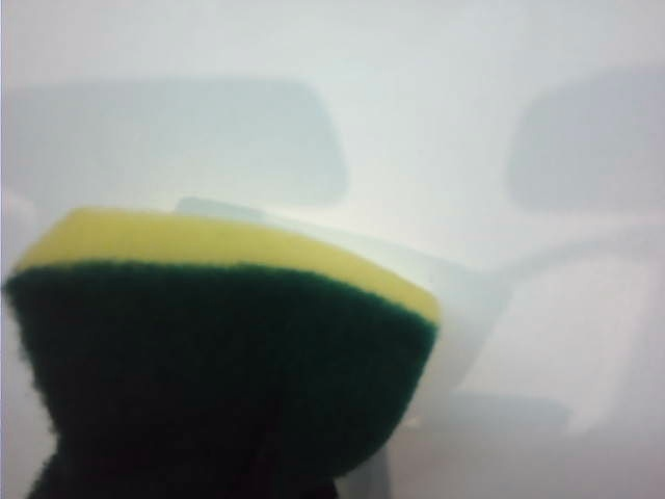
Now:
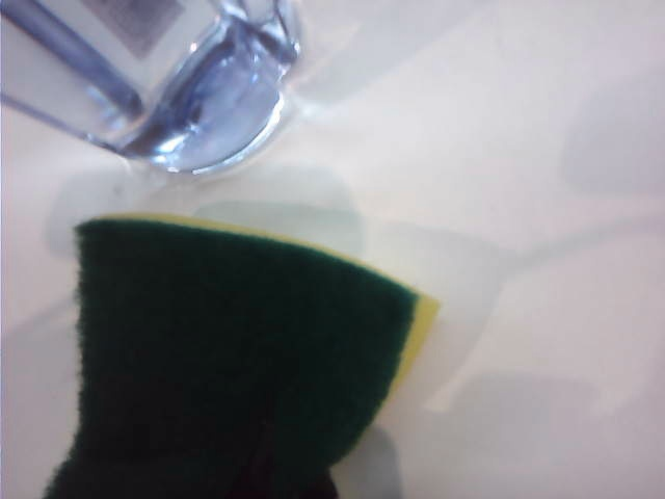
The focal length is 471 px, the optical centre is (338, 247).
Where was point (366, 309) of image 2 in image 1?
moved
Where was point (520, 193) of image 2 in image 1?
out of view
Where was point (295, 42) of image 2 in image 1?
out of view
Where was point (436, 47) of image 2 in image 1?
out of view
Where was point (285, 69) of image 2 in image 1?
out of view
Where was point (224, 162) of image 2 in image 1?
out of view
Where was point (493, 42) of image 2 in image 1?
out of view
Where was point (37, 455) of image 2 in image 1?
out of view
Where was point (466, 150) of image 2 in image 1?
out of view
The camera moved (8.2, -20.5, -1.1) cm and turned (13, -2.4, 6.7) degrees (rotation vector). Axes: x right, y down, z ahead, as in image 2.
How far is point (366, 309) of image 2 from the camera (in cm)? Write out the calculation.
In image 1: it moved, so can't triangulate
Estimated depth ~ 11.5 cm
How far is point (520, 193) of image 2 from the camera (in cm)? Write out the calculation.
In image 1: out of view, so can't triangulate
Estimated depth ~ 11.2 cm
